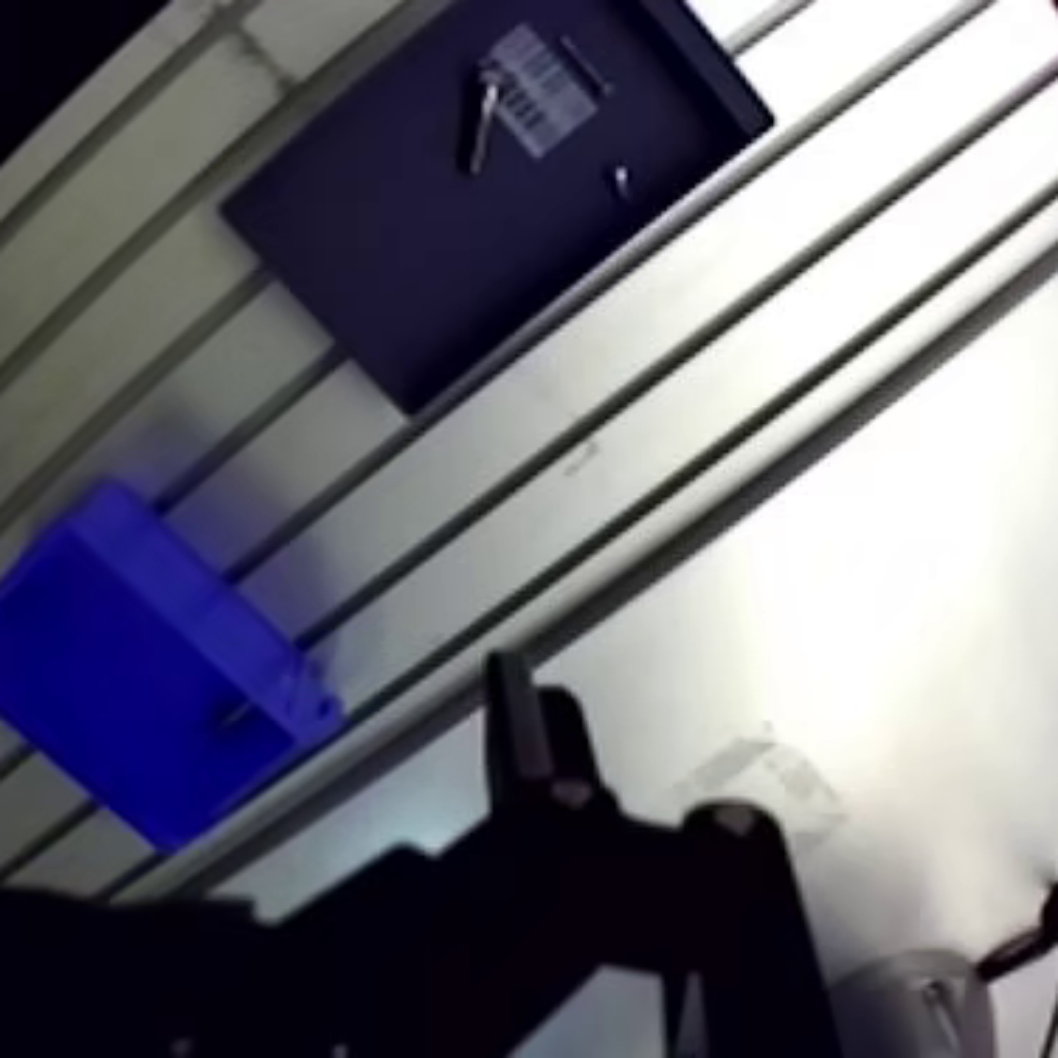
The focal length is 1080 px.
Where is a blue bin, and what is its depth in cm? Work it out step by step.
Location: (119, 651)
Edge pixels: (20, 561), (258, 785)
Size in the image = sqrt((258 - 20)^2 + (785 - 561)^2) = 327 px
True size: about 16.7 cm
Depth = focal length * true size / size in the image = 1080 * 16.7 / 327 = 55.2 cm
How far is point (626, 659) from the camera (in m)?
0.535
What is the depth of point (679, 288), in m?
0.473
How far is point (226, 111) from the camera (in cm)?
44.4
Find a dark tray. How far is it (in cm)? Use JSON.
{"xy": [420, 251], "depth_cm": 46.2}
